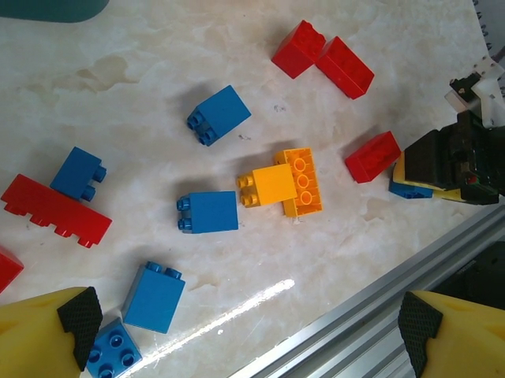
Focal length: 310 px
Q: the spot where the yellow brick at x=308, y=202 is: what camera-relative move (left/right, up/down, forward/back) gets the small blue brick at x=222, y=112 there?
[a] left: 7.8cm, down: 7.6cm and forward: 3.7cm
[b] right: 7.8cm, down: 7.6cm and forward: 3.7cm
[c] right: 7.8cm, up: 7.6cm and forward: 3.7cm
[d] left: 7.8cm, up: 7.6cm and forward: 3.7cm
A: b
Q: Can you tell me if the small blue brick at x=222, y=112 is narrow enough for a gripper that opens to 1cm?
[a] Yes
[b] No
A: b
